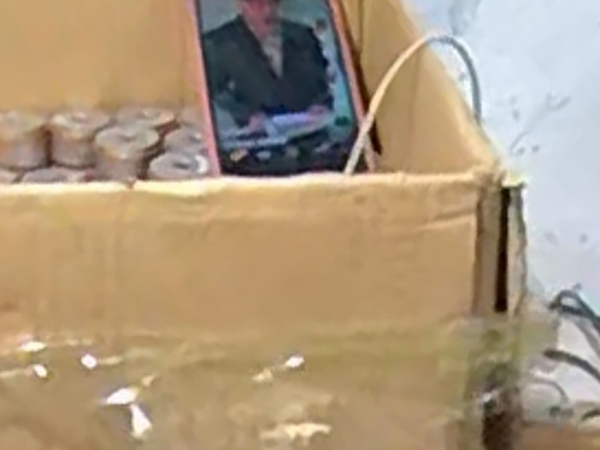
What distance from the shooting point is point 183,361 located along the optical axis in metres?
0.462

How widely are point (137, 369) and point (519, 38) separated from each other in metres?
0.891

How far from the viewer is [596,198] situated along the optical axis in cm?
135.8

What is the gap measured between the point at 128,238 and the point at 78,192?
0.025 m

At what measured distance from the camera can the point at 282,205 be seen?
1.498ft

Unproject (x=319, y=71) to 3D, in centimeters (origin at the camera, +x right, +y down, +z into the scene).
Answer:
(1.0, -7.6, 65.0)

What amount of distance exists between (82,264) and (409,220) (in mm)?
115

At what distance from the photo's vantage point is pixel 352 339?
18.54 inches

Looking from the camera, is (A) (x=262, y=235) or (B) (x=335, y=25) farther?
(B) (x=335, y=25)

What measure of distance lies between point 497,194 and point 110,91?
0.382 metres

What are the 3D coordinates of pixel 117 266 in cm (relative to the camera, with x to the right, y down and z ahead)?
(-6.3, 1.4, 44.8)

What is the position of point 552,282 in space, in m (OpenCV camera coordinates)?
(0.269, 0.061, 1.386)

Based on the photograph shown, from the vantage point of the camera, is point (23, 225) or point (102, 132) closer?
point (23, 225)

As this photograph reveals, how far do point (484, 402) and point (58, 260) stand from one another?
0.165 m

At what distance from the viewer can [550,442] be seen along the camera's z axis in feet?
2.545

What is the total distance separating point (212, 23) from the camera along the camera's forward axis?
2.188ft

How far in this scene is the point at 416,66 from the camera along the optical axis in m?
0.597

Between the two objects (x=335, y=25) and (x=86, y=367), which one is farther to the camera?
(x=335, y=25)

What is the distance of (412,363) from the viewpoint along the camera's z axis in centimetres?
47.4

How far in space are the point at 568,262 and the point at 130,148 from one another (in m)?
0.787

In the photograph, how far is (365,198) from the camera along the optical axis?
455 mm
